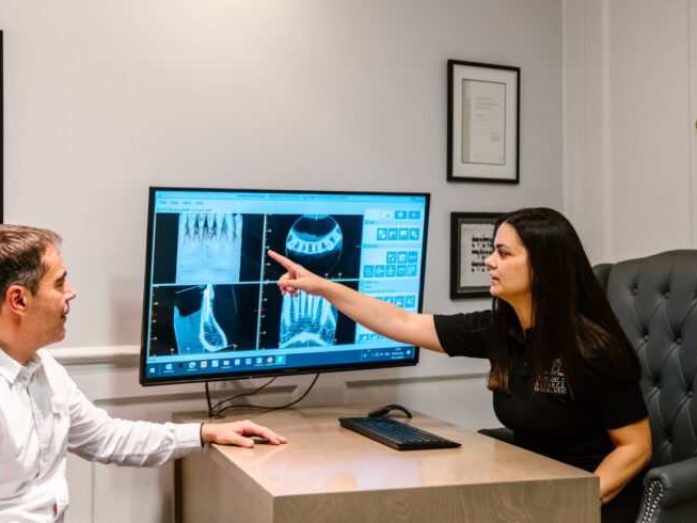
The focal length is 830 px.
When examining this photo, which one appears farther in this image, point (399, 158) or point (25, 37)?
point (399, 158)

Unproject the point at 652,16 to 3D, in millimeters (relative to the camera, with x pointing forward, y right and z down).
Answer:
(2926, 1068, -860)

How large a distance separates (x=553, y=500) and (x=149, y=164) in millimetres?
1533

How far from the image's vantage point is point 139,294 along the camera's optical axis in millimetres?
2547

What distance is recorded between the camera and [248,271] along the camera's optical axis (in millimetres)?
2416

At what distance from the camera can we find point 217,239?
236 centimetres

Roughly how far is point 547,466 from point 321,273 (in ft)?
3.05

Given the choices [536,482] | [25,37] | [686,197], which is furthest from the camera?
[686,197]

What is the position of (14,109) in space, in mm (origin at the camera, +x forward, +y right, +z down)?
(2377, -963, -439)

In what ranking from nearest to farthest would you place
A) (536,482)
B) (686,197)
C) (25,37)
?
(536,482)
(25,37)
(686,197)

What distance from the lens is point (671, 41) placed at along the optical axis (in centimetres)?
285

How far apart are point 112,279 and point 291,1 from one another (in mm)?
1089

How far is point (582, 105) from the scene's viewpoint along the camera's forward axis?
10.6 feet

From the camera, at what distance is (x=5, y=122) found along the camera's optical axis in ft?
7.76

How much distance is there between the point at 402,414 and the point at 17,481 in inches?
47.4

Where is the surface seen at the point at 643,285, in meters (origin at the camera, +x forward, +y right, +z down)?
(2.50, 0.88, 0.07)

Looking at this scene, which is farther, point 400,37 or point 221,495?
point 400,37

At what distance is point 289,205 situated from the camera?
2.46 metres

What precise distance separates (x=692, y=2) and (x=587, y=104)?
21.8 inches

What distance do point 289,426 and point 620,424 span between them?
88 cm

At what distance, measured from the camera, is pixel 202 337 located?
2.38m

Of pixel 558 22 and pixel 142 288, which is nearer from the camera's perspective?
pixel 142 288

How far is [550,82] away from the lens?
10.8ft
